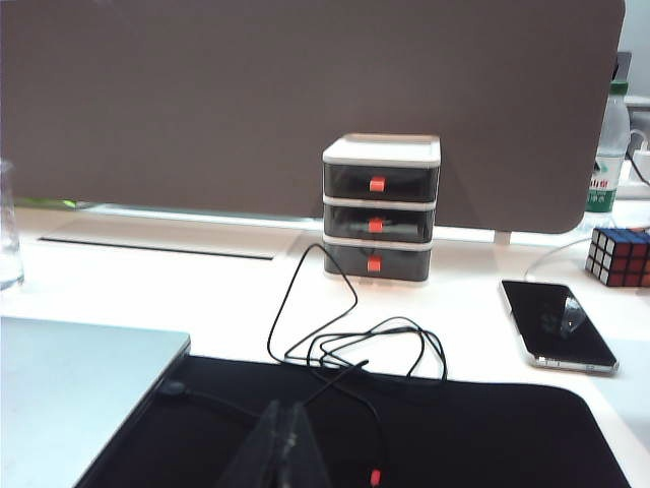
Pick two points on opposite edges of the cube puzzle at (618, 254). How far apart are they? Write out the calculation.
True size: about 7.2 cm
Edge pixels: (617, 286), (619, 228)
Apparent size = sqrt((619 - 617)^2 + (286 - 228)^2) = 58 px
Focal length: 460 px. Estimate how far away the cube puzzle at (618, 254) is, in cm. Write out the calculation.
Distance = focal length * true size / apparent size = 460 * 7.2 / 58 = 57.1 cm
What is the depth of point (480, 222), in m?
0.69
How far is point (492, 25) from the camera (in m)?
0.59
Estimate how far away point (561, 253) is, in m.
0.66
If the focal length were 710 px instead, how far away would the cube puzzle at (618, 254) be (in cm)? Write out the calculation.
Distance = focal length * true size / apparent size = 710 * 7.2 / 58 = 88.1 cm
